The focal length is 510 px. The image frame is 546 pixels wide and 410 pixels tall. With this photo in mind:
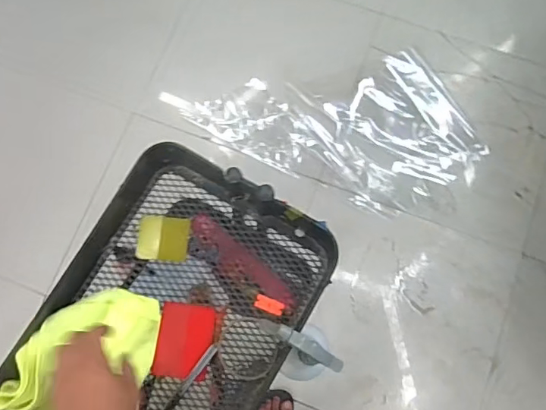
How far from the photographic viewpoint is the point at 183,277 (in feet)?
2.977

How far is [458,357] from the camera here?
1399 mm

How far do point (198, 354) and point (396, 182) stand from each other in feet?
3.180

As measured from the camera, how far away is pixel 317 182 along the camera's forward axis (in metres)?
1.502

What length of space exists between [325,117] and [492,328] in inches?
29.50

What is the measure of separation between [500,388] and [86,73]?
150.3 centimetres

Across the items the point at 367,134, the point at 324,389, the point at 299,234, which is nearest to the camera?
the point at 299,234

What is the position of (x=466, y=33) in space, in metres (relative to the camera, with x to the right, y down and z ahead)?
(0.600, -0.531, 1.666)

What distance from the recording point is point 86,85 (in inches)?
61.82

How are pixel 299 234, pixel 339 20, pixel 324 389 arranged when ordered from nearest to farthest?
1. pixel 299 234
2. pixel 324 389
3. pixel 339 20

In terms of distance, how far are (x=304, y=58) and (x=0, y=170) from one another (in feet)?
3.296

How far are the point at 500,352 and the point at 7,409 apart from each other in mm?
1238

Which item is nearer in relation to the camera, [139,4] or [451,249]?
[451,249]

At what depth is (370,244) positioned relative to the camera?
1.469 m

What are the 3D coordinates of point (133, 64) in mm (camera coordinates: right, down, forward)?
(-447, -443, 1605)

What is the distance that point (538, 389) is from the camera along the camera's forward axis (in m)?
1.352

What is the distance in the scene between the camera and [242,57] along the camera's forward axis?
1657mm

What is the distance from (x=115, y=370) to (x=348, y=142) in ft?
3.619

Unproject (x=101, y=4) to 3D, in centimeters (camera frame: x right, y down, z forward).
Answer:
(-55.5, -64.5, 163.4)

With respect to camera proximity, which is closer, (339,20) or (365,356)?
(365,356)

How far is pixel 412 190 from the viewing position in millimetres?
1501

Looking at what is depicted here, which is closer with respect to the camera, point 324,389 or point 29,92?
point 324,389

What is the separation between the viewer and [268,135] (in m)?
1.522
